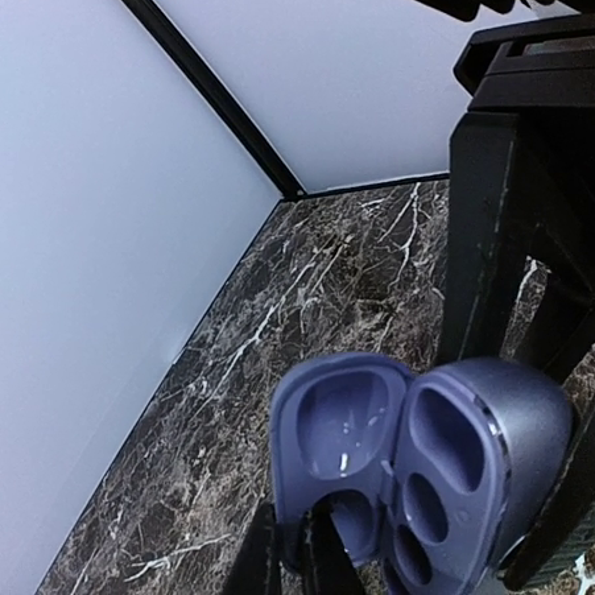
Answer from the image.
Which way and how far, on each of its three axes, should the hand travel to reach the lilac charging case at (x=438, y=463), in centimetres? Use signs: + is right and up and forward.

(+2.3, +3.4, -1.5)

